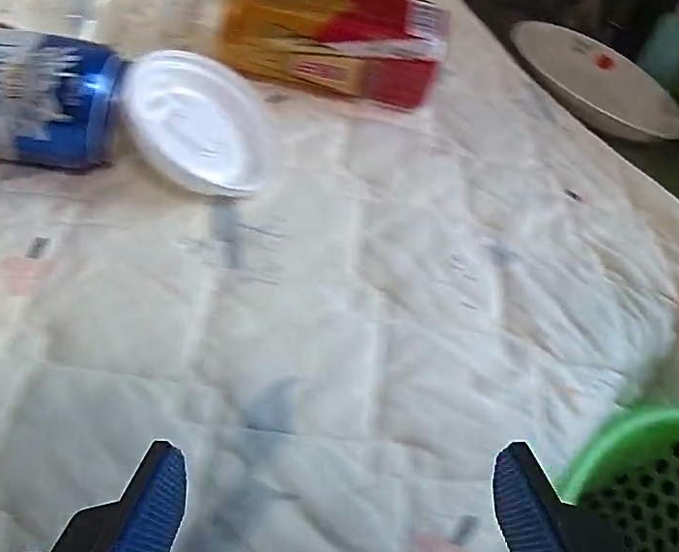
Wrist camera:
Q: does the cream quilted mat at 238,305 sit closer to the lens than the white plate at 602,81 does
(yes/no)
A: Yes
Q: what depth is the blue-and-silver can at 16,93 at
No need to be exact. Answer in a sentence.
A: The image puts the blue-and-silver can at 16,93 at a depth of 9 inches.
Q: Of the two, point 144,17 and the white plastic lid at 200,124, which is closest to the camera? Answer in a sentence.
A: Of point 144,17 and the white plastic lid at 200,124, nearest the camera position is the white plastic lid at 200,124.
